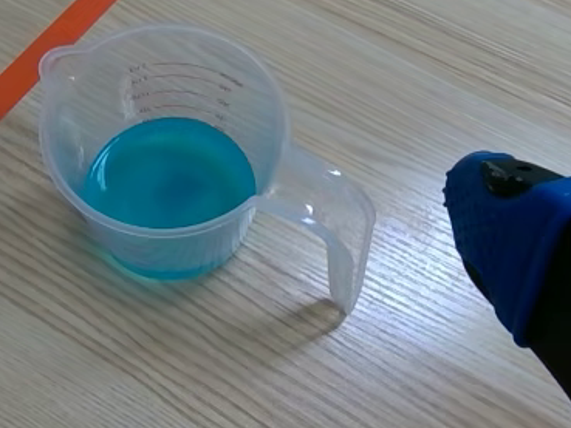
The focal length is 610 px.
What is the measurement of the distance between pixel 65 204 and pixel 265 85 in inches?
4.79

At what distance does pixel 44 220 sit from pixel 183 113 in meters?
0.086

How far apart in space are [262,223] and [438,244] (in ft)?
0.295

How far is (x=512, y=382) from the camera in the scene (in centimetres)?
28.8

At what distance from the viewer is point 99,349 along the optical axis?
0.880 feet

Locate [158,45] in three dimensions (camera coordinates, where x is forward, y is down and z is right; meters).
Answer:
(0.243, -0.070, -0.053)

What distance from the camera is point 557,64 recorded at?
373mm

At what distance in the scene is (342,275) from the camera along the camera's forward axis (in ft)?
0.976

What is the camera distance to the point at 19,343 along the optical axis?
0.264 metres

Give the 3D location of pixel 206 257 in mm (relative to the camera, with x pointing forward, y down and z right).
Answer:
(262, 18, -34)

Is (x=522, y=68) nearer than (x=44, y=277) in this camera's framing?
No

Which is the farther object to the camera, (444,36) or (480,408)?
(444,36)

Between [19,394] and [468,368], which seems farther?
[468,368]

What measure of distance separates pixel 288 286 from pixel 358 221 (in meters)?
0.048

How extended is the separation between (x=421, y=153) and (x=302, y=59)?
0.286 ft

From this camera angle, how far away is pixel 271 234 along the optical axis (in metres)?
0.302

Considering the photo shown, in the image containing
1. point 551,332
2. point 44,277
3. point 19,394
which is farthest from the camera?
point 44,277

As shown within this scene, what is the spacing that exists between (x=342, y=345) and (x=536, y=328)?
7.58 inches

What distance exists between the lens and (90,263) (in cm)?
28.3

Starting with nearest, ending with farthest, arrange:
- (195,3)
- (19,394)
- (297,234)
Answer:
(19,394) < (297,234) < (195,3)

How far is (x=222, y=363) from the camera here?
27.3 cm

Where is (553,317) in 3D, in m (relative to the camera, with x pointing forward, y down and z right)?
(0.091, 0.015, 0.039)

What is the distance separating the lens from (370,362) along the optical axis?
0.283m
